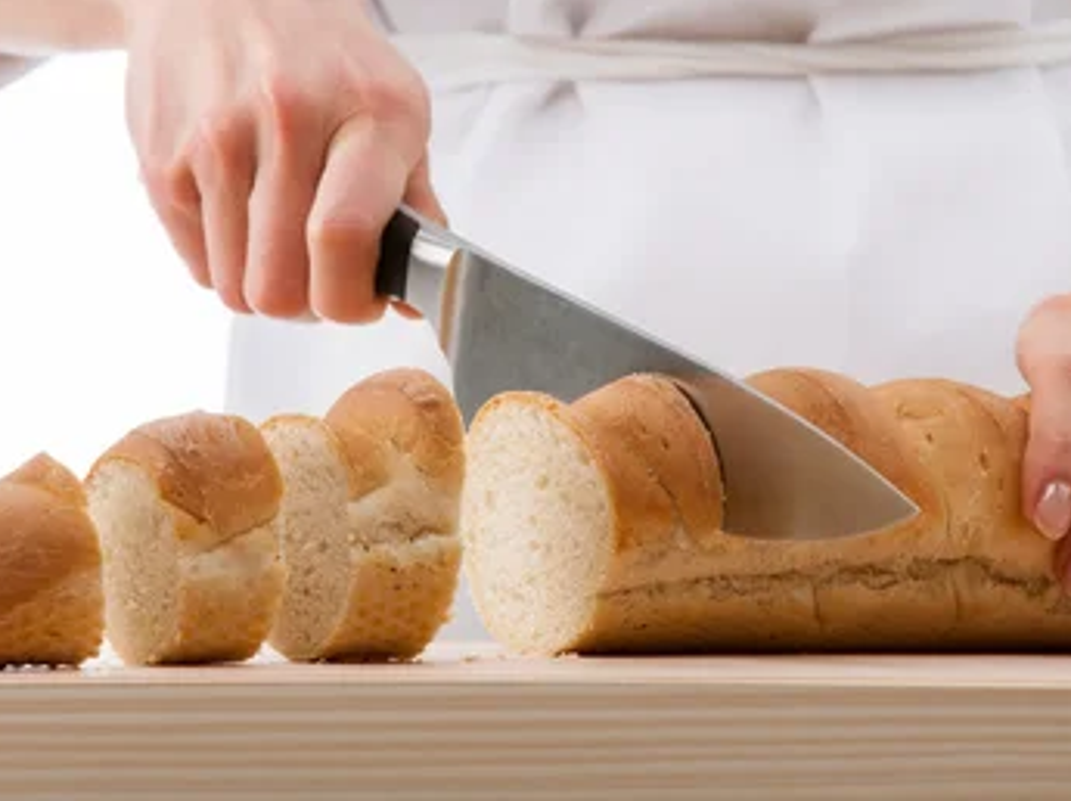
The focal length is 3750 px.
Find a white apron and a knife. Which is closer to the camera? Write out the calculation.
White apron: pixel (852, 187), depth ≈ 119.0 cm
Knife: pixel (606, 349), depth ≈ 105.7 cm
Depths: 105.7 < 119.0
Answer: knife
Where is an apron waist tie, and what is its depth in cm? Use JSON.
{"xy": [836, 57], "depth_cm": 121.3}
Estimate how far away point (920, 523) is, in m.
1.043
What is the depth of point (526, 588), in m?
1.030
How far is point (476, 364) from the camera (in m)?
1.077
